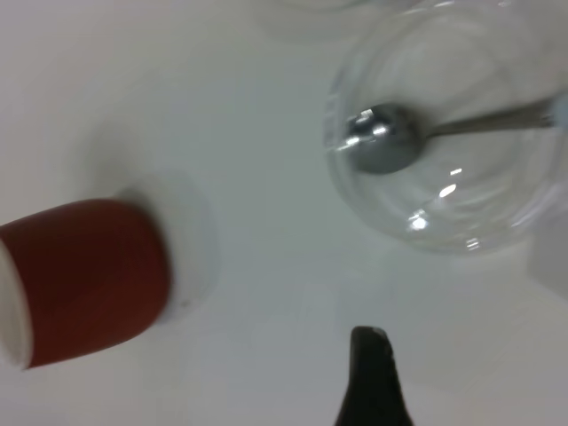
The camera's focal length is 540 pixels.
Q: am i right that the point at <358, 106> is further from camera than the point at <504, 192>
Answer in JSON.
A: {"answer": true}
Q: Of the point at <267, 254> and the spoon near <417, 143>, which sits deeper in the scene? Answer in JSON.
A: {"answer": "point at <267, 254>"}
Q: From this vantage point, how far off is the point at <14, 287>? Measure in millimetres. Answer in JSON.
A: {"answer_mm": 282}
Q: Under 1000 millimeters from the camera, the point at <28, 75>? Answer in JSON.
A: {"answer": true}
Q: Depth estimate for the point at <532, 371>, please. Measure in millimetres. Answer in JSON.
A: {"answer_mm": 182}
